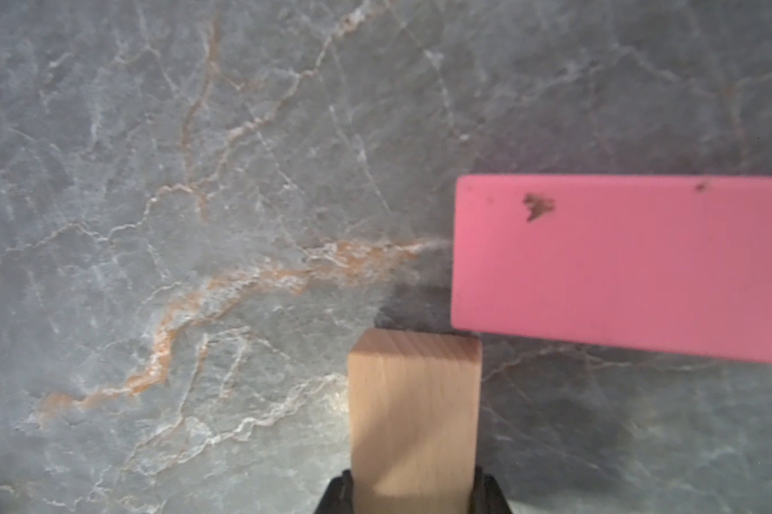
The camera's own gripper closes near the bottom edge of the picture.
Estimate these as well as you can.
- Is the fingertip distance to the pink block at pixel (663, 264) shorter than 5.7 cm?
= no
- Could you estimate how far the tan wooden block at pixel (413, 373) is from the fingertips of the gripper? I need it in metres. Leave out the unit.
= 0.036
